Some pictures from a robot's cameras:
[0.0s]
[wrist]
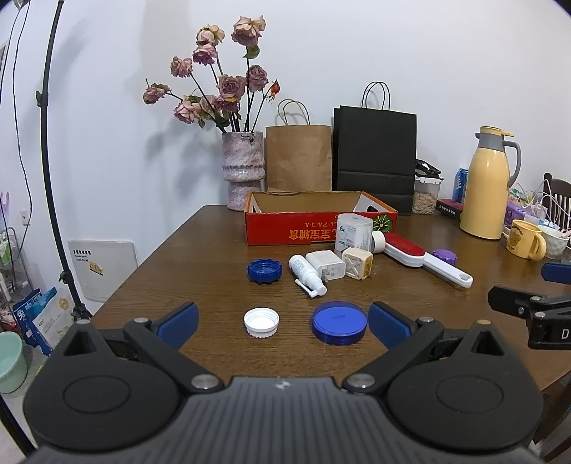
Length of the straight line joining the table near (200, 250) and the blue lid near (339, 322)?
About 13 inches.
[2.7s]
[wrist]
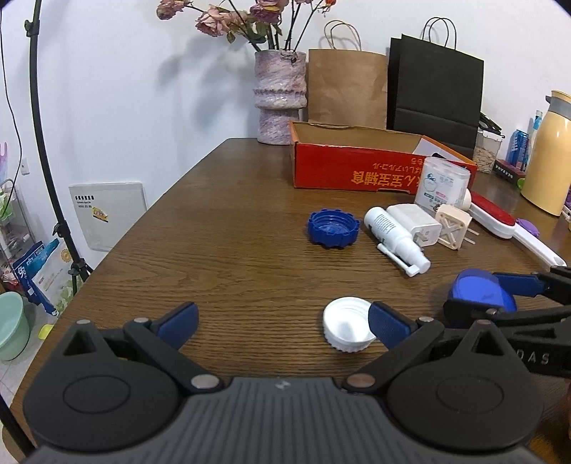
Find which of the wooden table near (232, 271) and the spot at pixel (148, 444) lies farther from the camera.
The wooden table near (232, 271).
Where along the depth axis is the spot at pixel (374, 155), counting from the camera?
About 14 inches.
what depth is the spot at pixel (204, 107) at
About 27 inches.
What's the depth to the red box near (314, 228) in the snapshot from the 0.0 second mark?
About 21 inches.
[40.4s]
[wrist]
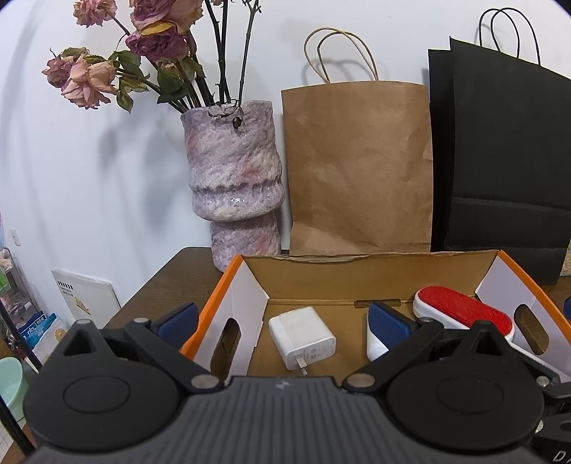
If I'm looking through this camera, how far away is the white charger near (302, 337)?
About 9 inches.
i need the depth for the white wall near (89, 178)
About 21 inches.
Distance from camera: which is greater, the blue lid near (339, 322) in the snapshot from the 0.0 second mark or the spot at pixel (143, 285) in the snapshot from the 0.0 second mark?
The spot at pixel (143, 285) in the snapshot from the 0.0 second mark.
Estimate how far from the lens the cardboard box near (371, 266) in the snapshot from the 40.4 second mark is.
About 11 inches.
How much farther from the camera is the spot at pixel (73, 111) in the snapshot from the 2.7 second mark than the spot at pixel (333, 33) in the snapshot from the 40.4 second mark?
16 inches.
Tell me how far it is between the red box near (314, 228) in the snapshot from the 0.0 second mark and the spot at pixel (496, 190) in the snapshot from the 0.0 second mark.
About 21 inches.
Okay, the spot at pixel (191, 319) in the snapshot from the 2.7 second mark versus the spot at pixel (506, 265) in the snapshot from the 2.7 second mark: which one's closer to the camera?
The spot at pixel (191, 319) in the snapshot from the 2.7 second mark.
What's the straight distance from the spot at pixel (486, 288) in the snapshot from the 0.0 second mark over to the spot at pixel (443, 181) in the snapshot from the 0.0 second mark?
About 25 inches.
